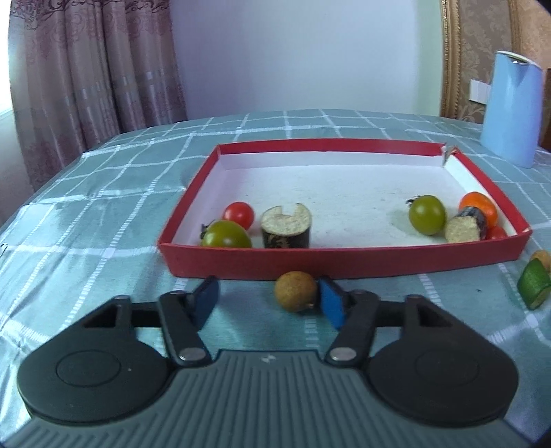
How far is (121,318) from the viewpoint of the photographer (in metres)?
0.076

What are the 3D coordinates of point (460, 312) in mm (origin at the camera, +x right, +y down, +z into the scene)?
(132, 64, 130)

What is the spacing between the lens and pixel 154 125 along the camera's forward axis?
1.085 metres

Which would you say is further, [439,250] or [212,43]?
[212,43]

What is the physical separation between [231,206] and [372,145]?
20.2cm

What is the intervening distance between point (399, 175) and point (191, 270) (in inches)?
10.10

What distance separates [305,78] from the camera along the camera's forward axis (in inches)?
38.68

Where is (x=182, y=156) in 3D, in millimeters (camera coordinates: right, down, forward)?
(-135, -97, 379)

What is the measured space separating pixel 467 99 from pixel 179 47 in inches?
52.45

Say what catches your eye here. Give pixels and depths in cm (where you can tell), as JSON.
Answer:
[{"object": "red tray", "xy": [344, 262], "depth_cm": 15.4}, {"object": "red tomato", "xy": [239, 214], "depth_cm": 20.5}, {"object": "brown longan", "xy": [295, 291], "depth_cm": 14.3}, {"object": "blue kettle", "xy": [512, 110]}, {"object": "orange", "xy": [480, 206], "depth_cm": 17.2}]

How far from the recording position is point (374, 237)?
20.0cm

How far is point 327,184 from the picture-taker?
273 mm

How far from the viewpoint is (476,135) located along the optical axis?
0.455 meters

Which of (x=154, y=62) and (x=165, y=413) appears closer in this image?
(x=165, y=413)

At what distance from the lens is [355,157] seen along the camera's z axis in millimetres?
303

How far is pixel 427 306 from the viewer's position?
0.077m

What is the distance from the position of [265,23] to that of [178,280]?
1.126m

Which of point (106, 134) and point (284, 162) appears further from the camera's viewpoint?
point (106, 134)
